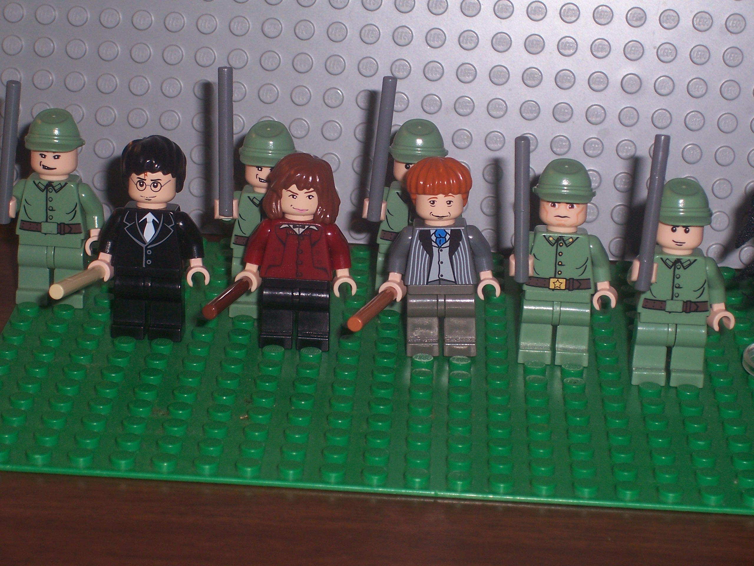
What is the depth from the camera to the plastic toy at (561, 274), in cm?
47.3
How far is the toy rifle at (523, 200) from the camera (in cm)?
46.0
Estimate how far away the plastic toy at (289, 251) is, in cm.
47.7
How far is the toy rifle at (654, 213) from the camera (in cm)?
45.4
